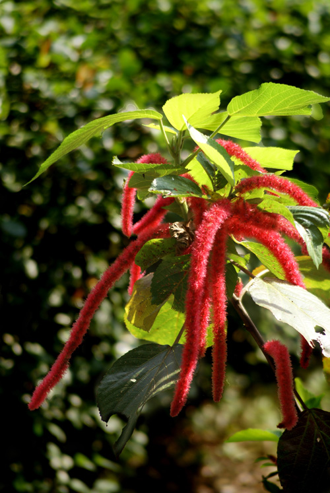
Q1. I need the width of the plant stem at [258, 338]. I need it in centimetres. Leave out the unit.
A1. 1.0

Q2. When you look at this photo, can you tell me which of the two, the drooping red tassel at [196, 296] or the sunlit green leaf at [92, 132], is positioned farther away from the camera that took it?
A2. sunlit green leaf

Q3. Estimate the distance from the camera to the plant stem at [258, 338]. I need it in centimetres. Leave out the unit.
A3. 86.2

